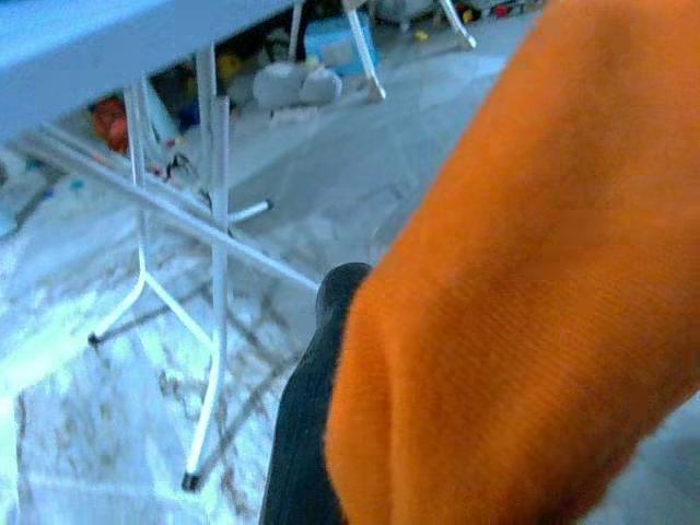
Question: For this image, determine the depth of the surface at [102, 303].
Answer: About 112.2cm.

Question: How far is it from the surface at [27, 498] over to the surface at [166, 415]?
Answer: About 26.8cm.

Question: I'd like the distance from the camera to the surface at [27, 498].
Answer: About 81.4cm.

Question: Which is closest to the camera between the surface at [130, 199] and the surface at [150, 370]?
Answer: The surface at [130, 199].

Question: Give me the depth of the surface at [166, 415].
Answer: About 87.9cm.

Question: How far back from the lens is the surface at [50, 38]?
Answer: About 29.7cm.

